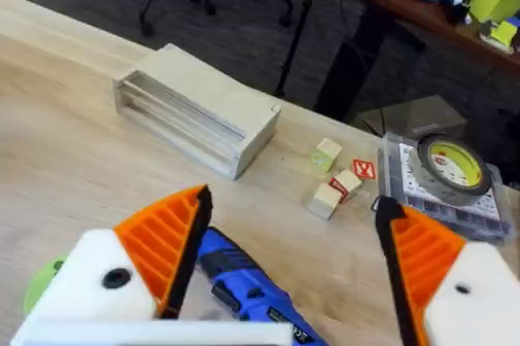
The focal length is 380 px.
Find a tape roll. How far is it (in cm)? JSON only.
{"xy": [449, 168], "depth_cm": 55.5}
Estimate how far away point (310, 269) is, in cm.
43.4
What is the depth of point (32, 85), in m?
0.481
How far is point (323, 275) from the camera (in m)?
0.435
